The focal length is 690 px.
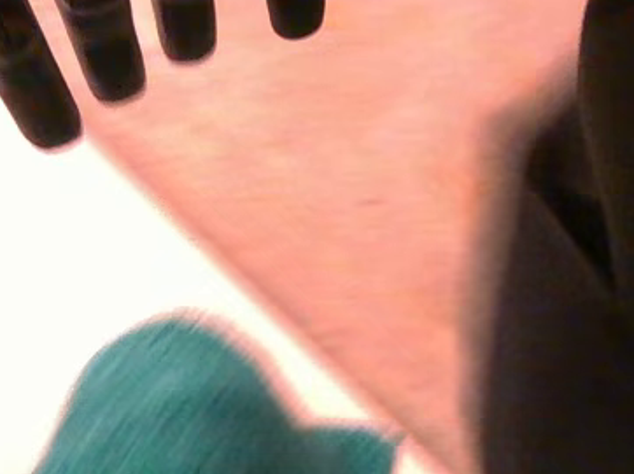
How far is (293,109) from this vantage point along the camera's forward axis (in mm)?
570

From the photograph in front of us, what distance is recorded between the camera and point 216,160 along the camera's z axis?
59.6 cm

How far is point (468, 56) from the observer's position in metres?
0.519

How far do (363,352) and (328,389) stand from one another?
0.040m

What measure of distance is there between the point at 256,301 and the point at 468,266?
0.588 ft

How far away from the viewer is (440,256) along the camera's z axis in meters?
0.522

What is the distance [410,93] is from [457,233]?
114 mm

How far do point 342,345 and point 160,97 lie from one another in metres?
0.273

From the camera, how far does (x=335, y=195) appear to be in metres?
0.555

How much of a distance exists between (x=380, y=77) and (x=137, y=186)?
23.7 cm

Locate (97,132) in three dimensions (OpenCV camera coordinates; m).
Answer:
(-0.201, -0.096, 0.635)

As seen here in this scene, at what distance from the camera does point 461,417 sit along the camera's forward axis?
0.512 m

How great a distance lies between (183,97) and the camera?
0.609 metres

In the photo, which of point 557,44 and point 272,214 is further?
point 272,214

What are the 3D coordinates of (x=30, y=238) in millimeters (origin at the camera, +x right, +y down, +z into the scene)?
(-247, 2, 591)

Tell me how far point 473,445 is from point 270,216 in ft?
0.804

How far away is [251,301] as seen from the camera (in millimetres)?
579

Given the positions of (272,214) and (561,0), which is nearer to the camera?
(561,0)

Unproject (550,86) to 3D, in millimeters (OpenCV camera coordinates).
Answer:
(167, -107, 498)

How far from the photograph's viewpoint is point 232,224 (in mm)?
592
